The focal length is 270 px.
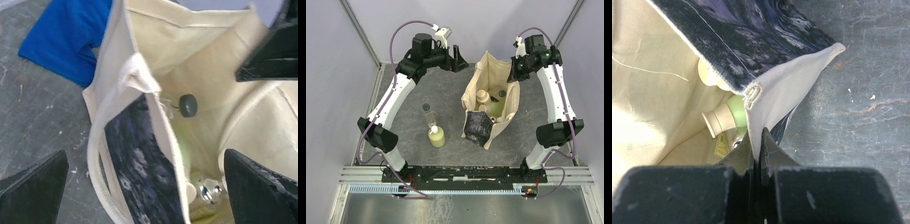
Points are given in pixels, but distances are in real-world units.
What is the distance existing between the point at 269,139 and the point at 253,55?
13.3 centimetres

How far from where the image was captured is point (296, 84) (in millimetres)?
335

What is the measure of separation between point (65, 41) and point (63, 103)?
0.131m

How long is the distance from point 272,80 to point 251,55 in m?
0.038

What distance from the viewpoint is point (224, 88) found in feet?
1.264

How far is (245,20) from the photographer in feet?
1.051

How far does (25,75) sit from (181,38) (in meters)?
0.319

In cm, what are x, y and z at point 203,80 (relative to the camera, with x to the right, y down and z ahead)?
(8.0, -4.8, 40.2)

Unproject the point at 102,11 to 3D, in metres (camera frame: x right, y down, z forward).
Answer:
(-0.104, -0.227, 0.612)

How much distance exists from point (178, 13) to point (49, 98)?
1.039 feet

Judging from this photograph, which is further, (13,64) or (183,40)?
(13,64)

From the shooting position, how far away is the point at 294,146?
0.356 m

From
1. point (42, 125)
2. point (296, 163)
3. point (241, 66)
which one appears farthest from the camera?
point (42, 125)

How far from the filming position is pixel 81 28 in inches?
22.07

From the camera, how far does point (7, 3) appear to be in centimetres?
52.9

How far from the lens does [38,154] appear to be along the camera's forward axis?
46.2cm

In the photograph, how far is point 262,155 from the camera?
0.390m

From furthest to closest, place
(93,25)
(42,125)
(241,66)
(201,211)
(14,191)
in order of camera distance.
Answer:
(93,25), (42,125), (201,211), (241,66), (14,191)

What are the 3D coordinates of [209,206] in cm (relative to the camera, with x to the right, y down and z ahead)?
(9.7, 15.2, 43.1)

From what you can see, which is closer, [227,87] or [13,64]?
[227,87]

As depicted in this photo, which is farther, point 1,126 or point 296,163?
point 1,126

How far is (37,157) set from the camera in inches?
18.13

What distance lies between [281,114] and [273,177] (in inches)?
11.42
